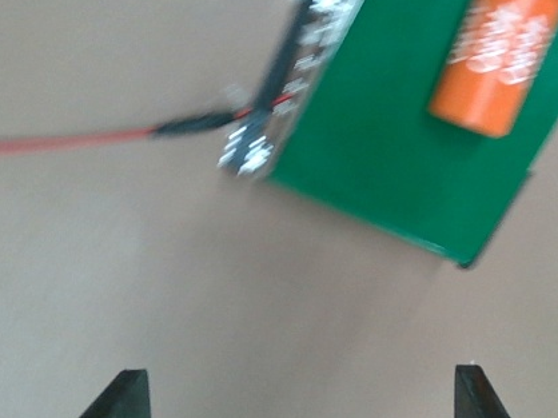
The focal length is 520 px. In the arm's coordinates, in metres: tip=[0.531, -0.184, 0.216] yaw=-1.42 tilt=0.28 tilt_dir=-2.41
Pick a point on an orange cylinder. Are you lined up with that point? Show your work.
Orange cylinder: at (513, 18)
Going straight down, the gripper lands at: (273, 172)
Error right in the image ≈ 0.129 m
Error up in the image ≈ 0.105 m
Image right, in the arm's axes = (cos(yaw), sin(yaw)) = (cos(-1.42), sin(-1.42)) = (0.150, -0.989)
Image up, in the arm's axes = (-sin(yaw), cos(yaw)) = (0.989, 0.150)
Move = error right × image right + error up × image up = 0.129 × (0.150, -0.989) + 0.105 × (0.989, 0.150) = (0.123, -0.112) m
Target = tip + move = (0.531, -0.184) + (0.123, -0.112) = (0.654, -0.296) m
Length of the move = √(0.123² + (-0.112)²) = 0.166 m
Lined up (within 0.02 m)? 0.166 ≥ 0.02, so no
